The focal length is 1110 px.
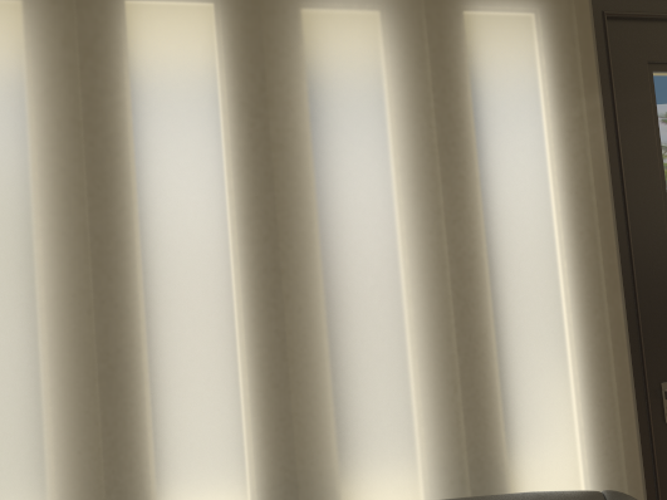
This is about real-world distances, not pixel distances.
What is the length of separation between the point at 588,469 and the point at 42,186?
1896mm

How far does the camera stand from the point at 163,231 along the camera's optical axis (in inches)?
123

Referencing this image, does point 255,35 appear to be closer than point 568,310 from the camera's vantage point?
Yes

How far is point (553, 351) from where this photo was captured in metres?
3.56

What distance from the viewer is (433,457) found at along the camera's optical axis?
3.36 metres

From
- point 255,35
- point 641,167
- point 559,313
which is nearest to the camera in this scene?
point 255,35

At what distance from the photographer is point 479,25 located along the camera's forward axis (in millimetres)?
3576

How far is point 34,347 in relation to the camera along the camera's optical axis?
2954mm

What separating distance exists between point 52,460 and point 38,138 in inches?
34.0

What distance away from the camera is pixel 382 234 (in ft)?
11.1

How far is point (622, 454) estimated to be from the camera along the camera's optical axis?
3613mm

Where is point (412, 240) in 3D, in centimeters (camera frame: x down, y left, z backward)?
(-3, -24, -341)

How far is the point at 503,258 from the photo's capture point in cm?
352

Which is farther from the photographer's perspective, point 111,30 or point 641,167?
point 641,167

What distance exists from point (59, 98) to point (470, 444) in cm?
159

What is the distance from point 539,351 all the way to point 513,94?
0.82 metres

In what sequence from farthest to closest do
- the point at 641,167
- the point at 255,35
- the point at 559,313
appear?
the point at 641,167 → the point at 559,313 → the point at 255,35

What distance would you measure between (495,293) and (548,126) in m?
0.59

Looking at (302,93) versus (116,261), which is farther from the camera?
(302,93)

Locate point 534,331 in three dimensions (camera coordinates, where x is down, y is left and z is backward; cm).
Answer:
(25, -63, -354)

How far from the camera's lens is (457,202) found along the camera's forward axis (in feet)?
11.4

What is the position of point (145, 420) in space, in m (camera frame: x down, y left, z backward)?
(0.46, 0.52, -3.05)

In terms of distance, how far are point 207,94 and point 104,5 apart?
383 mm
